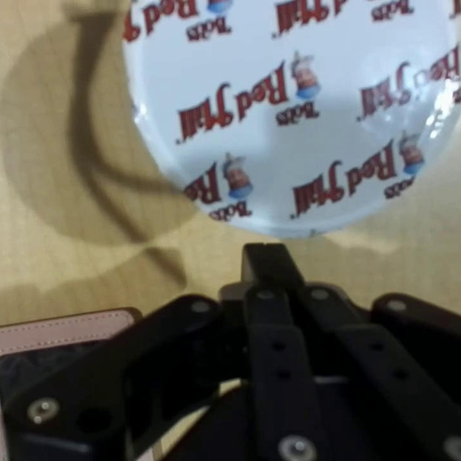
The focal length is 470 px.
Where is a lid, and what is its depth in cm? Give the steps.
Pixel: (296, 93)
Endpoints: (134, 118), (456, 118)
Apparent size = 456 − 134 = 322 px
Actual size ≈ 8.8 cm
Depth = focal length × actual size / apparent size = 470 × 8.8 / 322 = 12.8 cm
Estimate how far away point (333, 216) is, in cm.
13.0
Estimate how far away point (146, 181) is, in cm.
20.8
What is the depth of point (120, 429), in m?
0.087
